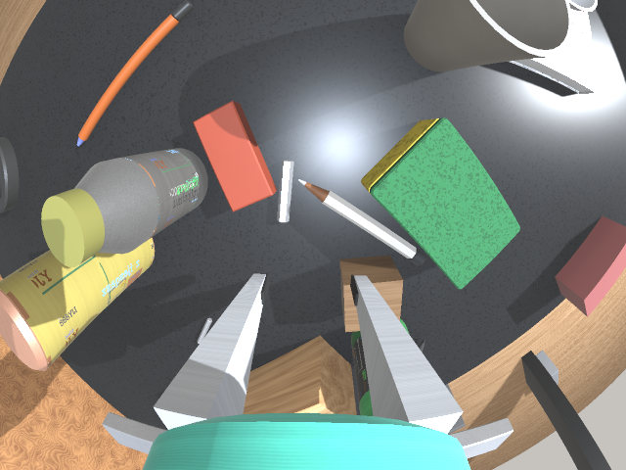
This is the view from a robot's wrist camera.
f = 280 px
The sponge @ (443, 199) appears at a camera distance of 14.1 centimeters.
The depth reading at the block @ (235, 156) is 15.6 centimeters.
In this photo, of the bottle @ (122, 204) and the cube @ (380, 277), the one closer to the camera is the bottle.
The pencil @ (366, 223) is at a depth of 17.9 centimeters.
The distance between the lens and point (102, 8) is 12.6 centimeters.
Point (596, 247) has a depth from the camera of 17.0 centimeters.
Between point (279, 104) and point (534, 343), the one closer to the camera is point (279, 104).
